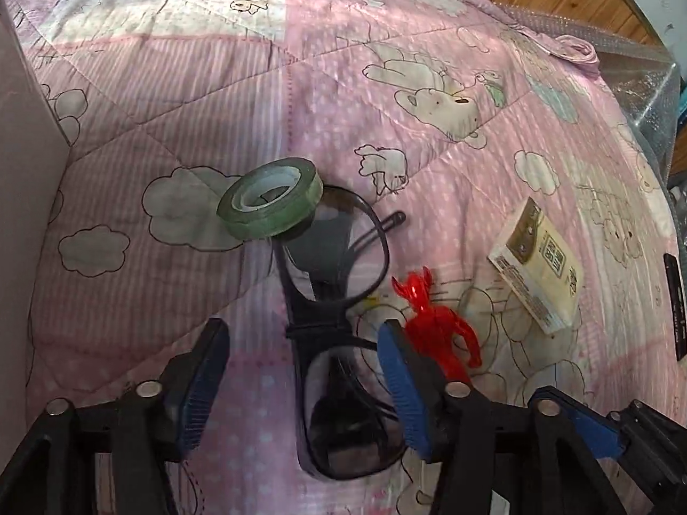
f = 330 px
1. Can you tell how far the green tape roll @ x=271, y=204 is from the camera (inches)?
Its depth is about 5.4 inches.
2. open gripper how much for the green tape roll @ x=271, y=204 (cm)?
4.7 centimeters or so.
